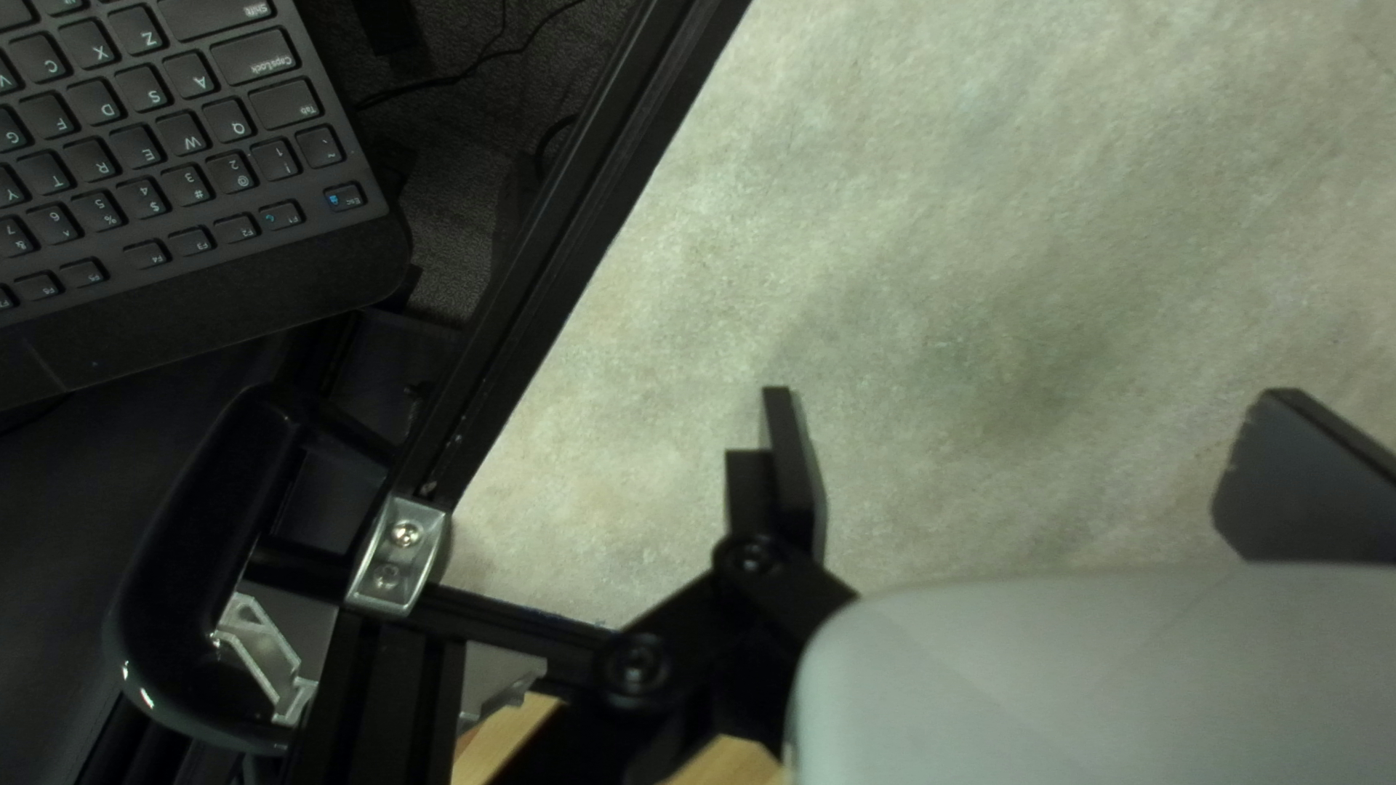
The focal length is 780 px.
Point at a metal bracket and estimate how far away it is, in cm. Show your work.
Pixel: (395, 562)
Edges: (377, 612), (418, 502)
Span in pixels = sqrt((418 - 377)^2 + (612 - 502)^2) = 117 px
Real span ≈ 3.4 cm
Depth = focal length * real span / span in pixels = 780 * 3.4 / 117 = 22.7 cm
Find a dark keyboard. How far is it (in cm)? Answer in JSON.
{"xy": [182, 153], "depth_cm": 31.6}
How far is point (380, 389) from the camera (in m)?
1.019
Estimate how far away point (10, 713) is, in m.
0.535
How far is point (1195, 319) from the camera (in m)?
0.256
